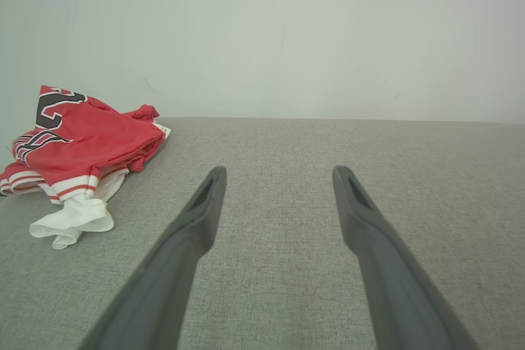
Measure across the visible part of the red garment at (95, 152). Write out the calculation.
Real size ≈ 14.6 cm
Opposite edges: (17, 138), (143, 162)
Size in the image = √((143 - 17)² + (162 - 138)²) = 128 px
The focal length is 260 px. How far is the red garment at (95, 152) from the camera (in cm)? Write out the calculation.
Distance from the camera = focal length × real size / size in the image = 260 × 14.6 / 128 = 29.7 cm
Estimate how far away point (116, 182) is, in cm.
29.1
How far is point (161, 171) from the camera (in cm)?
31.7
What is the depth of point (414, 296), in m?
0.061
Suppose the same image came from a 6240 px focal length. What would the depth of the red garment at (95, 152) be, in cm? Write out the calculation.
Distance from the camera = focal length × real size / size in the image = 6240 × 14.6 / 128 = 711.8 cm
